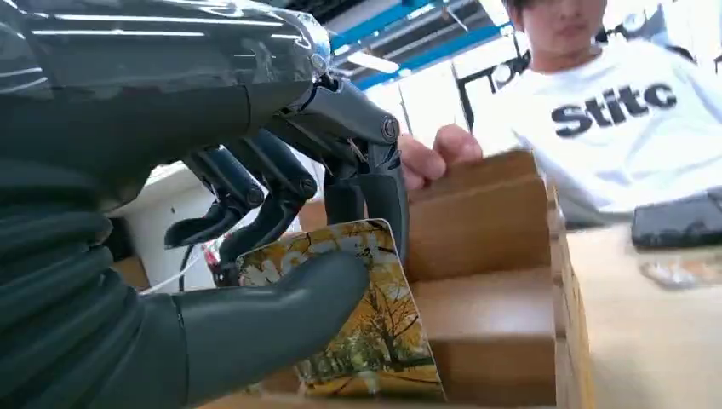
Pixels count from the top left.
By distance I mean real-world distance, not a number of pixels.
Point (521, 135) to point (494, 102), how far? Tell me briefly.
=> Around 103 millimetres, point to point.
Report the depth value at point (521, 135). Tell me briefly.
=> Depth: 741 millimetres.
What's the range from the camera to point (679, 53)? Tell me briefly.
=> Approximately 718 millimetres.
Would you say point (494, 102) lies more than 1000 millimetres from where the camera is?
=> No.
